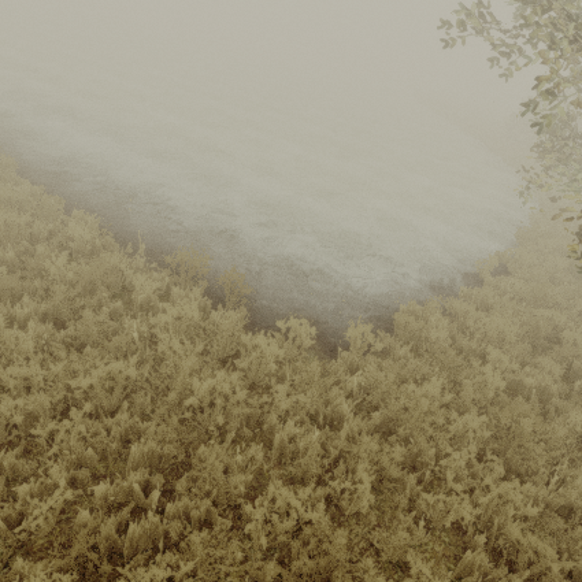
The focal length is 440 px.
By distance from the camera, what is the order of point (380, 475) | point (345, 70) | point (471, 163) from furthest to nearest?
point (345, 70) > point (471, 163) > point (380, 475)

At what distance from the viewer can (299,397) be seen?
518 cm

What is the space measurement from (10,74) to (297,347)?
1894cm

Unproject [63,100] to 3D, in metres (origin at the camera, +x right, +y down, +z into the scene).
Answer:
(-8.31, -7.09, 16.42)

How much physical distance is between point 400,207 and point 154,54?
31481mm

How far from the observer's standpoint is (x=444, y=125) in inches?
1304

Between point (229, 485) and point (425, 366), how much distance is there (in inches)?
127

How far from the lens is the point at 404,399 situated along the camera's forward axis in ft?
17.9

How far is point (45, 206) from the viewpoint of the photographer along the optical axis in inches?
314

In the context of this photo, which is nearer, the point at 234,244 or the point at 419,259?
the point at 234,244

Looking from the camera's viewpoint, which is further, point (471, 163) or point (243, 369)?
point (471, 163)

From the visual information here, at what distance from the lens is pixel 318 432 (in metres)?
4.76

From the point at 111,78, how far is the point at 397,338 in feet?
73.6

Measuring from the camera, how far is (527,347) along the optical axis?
740 centimetres

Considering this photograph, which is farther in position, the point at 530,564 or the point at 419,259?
the point at 419,259

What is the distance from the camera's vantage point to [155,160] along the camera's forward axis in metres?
12.7

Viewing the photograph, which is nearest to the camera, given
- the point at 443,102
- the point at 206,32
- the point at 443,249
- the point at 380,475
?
the point at 380,475

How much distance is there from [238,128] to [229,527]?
17997 mm

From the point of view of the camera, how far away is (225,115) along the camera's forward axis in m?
21.0

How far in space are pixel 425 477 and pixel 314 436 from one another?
4.67 ft

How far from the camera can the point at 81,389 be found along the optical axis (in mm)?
4580

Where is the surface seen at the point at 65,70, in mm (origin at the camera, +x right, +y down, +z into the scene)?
(-10925, -10840, 21563)
